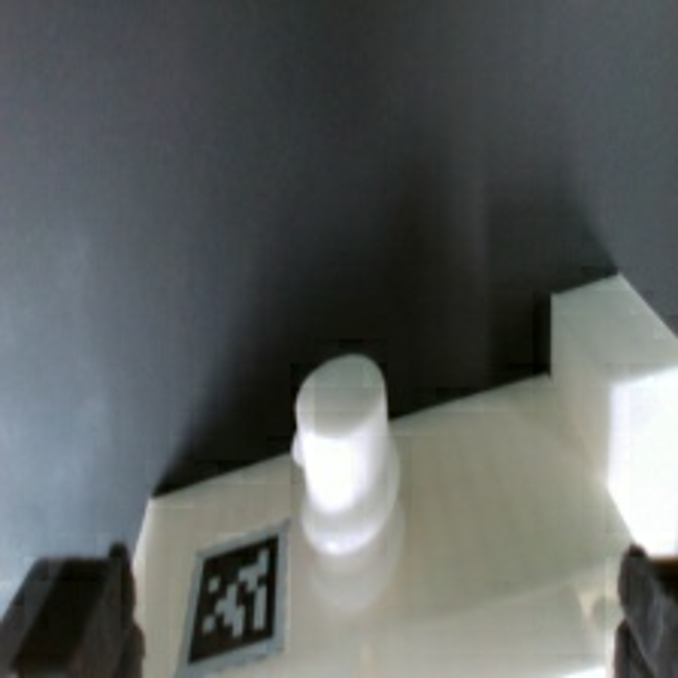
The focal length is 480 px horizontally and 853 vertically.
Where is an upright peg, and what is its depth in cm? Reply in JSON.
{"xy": [343, 455], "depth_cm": 9.8}
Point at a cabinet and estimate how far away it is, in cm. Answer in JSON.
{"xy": [485, 455], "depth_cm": 12.7}
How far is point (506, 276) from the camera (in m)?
0.133
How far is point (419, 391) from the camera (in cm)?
14.0
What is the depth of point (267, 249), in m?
0.127
